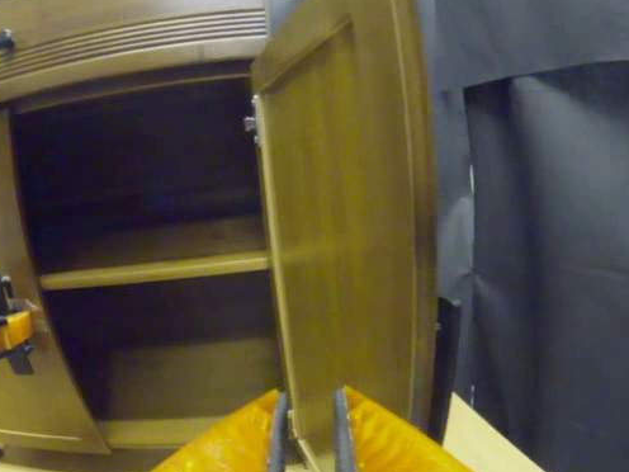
Prompt: Identify the one closer to the camera: the open cabinet at pixel 141,277 or the point at 350,0.
Response: The point at 350,0.

Prompt: Is the distance from the camera to the point at 43,9 smaller than the distance from the camera to the point at 407,340?
Response: No.

Prompt: Compute the norm of the vector from the point at 350,0 to the open cabinet at pixel 141,277. No need to be exact. Spell it out.
Response: Three hundred seventy-two millimetres.

